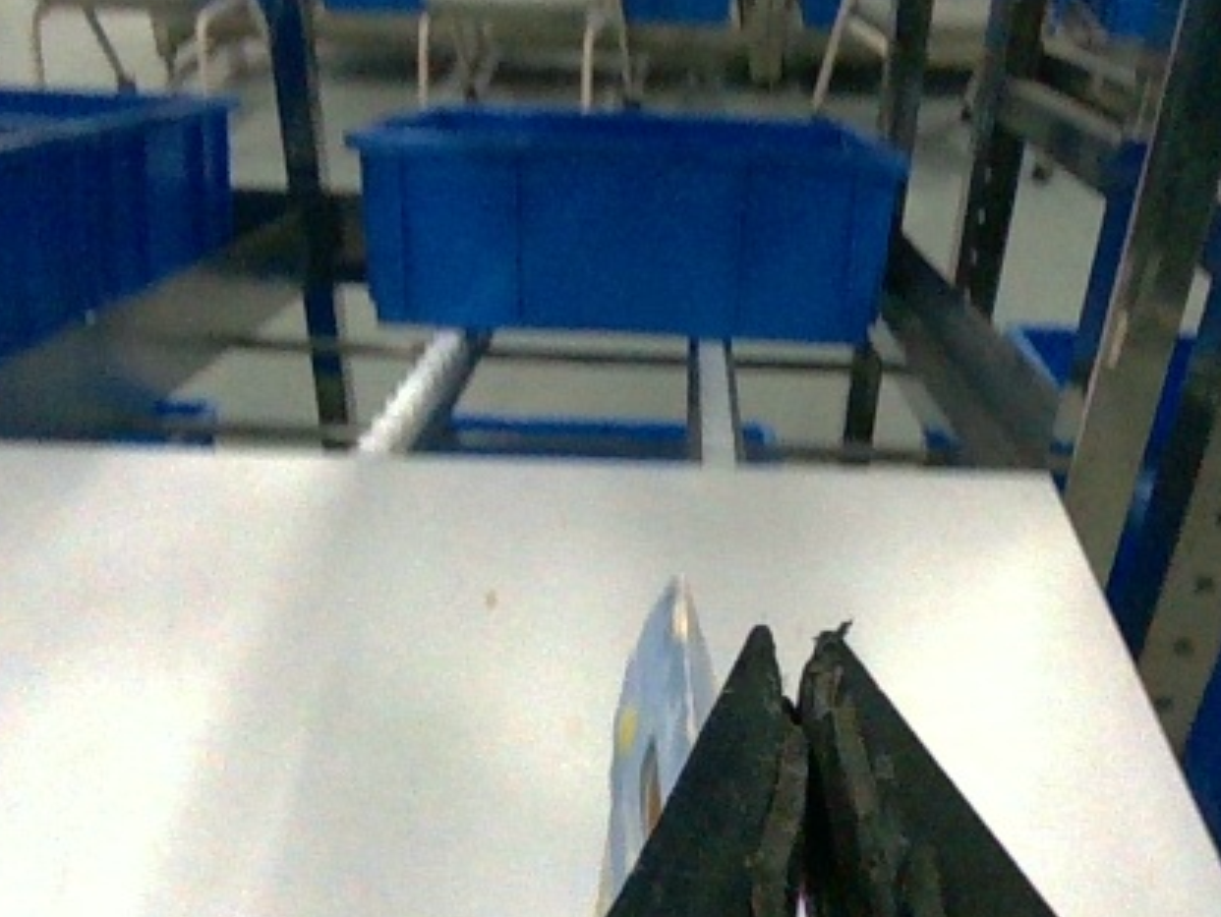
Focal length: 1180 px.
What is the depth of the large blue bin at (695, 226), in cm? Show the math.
True size ≈ 44.6 cm
Endpoints: (367, 214), (885, 233)
Size in the image = √((885 - 367)² + (233 - 214)²) = 518 px
Depth = focal length × true size / size in the image = 1180 × 44.6 / 518 = 101.6 cm
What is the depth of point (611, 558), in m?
0.550
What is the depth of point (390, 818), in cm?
41.6
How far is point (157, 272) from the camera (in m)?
1.157
